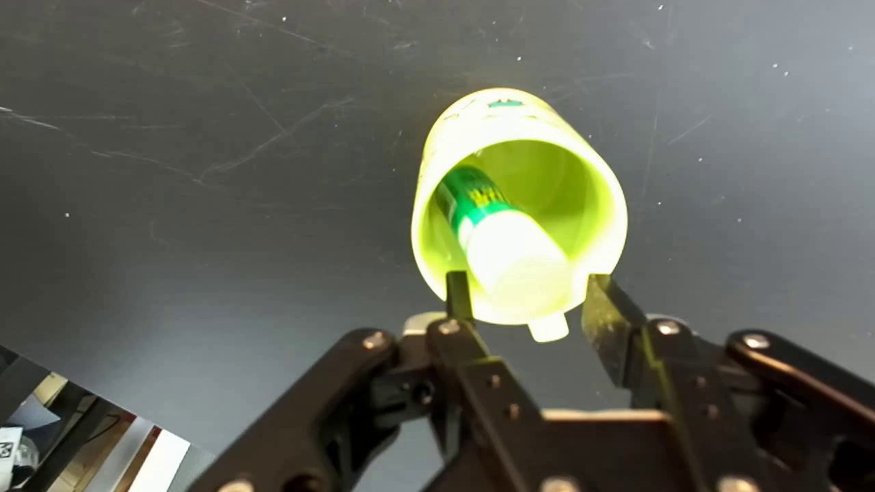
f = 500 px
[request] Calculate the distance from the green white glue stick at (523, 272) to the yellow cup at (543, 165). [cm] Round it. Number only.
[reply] 12
